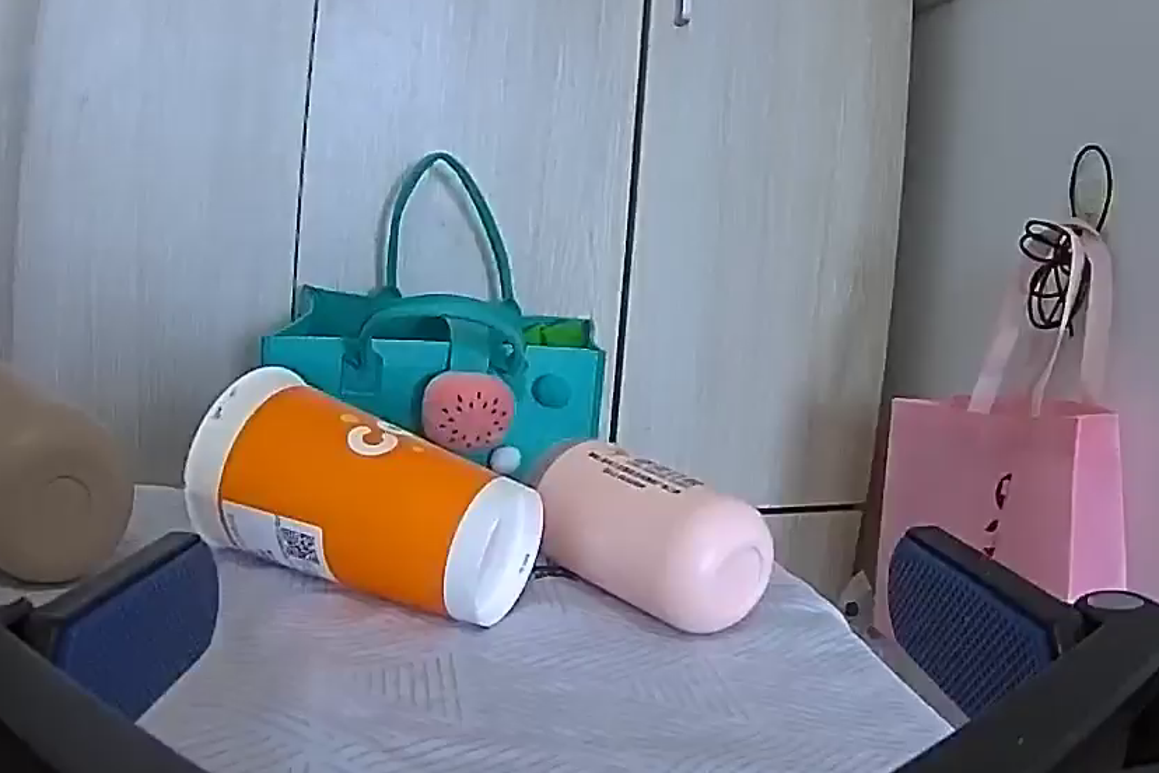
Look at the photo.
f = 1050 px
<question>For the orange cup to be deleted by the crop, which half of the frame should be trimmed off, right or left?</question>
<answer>Left.</answer>
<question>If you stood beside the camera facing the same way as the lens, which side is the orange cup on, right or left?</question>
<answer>Left.</answer>
